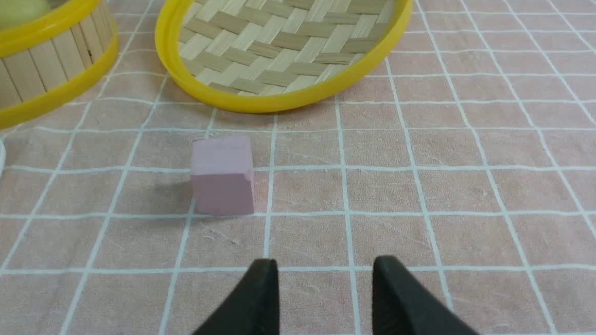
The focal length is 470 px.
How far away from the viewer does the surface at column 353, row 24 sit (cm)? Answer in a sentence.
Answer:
The depth of the surface at column 353, row 24 is 41.0 centimeters.
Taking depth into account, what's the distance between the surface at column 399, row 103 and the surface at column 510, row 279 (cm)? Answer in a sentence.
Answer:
The distance from the surface at column 399, row 103 to the surface at column 510, row 279 is 16.9 centimeters.
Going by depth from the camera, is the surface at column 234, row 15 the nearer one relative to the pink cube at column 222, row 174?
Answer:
no
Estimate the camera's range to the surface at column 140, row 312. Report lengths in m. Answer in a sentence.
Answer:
From the lens, the surface at column 140, row 312 is about 0.241 meters away.
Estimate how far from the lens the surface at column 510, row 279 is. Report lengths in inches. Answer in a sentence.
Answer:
The camera is separated from the surface at column 510, row 279 by 10.0 inches.
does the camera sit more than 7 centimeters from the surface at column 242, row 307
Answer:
yes
